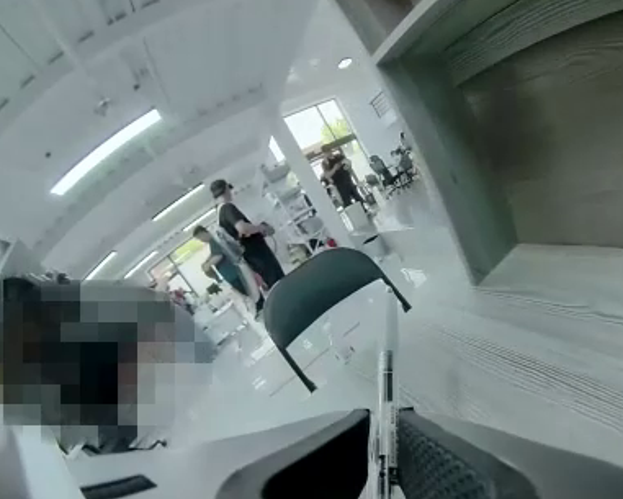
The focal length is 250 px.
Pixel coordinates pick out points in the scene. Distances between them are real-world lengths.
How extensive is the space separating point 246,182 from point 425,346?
443.1 centimetres

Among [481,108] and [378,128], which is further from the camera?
[378,128]

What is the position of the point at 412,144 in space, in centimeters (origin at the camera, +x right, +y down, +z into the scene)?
(11.7, -13.3, 28.0)

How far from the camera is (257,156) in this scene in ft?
14.071

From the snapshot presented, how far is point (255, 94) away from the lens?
334.5 cm

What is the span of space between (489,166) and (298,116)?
4.330 meters

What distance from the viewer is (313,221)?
13.310 ft

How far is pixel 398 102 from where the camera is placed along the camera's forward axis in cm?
27.2

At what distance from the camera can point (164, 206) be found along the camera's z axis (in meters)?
4.111

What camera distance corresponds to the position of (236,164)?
4.245 metres

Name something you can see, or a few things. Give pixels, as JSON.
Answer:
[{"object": "thin pen", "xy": [385, 360]}]

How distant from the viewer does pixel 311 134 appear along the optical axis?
4.204m

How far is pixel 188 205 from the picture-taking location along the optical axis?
4.308m

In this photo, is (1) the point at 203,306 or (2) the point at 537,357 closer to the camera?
(2) the point at 537,357

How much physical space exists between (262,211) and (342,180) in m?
1.427

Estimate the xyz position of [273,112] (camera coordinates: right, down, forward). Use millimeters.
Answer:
(-639, -2064, 3696)

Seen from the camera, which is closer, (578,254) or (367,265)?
(578,254)

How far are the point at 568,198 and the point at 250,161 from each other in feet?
14.813
